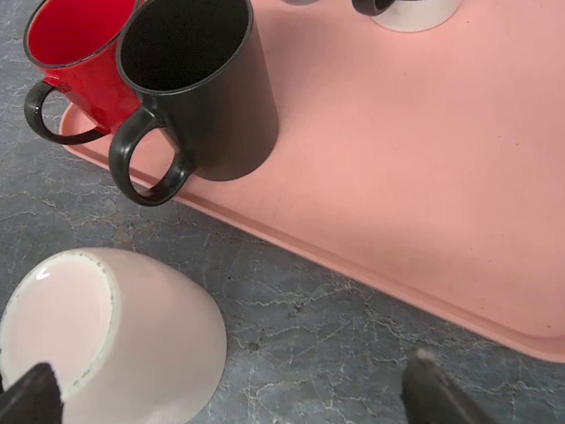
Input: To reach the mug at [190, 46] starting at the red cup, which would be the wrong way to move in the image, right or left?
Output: left
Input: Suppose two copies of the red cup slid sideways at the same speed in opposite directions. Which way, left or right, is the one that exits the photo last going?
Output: right
